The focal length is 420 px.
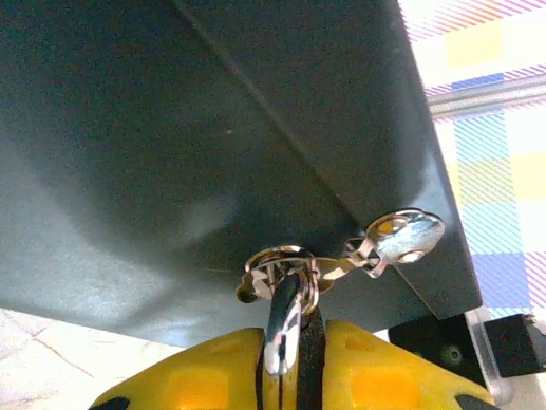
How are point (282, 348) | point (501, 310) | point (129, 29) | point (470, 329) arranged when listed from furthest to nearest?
point (501, 310)
point (470, 329)
point (282, 348)
point (129, 29)

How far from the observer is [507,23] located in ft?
1.959

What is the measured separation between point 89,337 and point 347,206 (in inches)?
3.86

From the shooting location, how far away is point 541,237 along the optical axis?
25.63 inches

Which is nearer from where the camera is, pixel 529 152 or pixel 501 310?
pixel 501 310

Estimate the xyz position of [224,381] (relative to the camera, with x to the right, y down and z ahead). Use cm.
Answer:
(-0.8, 2.9, 7.0)

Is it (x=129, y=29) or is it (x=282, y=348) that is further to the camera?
(x=282, y=348)

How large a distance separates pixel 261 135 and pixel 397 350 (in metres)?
0.048

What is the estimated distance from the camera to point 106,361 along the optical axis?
0.136 metres

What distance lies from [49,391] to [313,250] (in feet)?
0.285

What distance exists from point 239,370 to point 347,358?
0.020m

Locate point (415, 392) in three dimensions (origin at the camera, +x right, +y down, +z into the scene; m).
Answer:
(0.024, 0.031, 0.069)

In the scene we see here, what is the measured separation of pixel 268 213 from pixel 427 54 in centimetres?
68.6

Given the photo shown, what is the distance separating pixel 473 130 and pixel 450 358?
70.3cm

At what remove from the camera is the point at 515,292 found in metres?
0.637

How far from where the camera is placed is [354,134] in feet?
0.202

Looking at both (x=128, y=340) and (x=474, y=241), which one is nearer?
(x=128, y=340)

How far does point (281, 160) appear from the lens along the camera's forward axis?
6.7 centimetres

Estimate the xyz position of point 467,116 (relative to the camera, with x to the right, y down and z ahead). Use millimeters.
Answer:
(369, -167, 767)

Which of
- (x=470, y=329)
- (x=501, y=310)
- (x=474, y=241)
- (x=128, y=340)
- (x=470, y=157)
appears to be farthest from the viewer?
(x=470, y=157)

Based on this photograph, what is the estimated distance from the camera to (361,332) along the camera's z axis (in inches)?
3.42

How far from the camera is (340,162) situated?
0.067 m

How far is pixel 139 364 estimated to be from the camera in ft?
0.489
